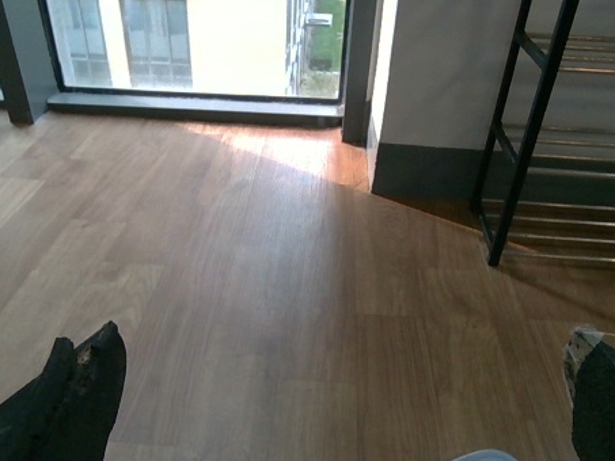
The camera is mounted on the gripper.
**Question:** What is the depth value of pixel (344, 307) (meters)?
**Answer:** 0.849 metres

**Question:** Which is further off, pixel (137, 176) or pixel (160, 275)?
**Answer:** pixel (137, 176)

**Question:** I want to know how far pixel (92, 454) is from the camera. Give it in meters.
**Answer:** 0.085 metres

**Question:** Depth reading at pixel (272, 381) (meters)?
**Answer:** 0.725 metres

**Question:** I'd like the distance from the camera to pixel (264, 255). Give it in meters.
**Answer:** 0.955 metres

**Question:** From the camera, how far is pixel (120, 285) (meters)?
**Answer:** 0.875 metres

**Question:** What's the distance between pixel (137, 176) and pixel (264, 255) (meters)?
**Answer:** 0.411 metres

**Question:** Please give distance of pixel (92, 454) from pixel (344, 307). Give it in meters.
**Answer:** 0.774 metres

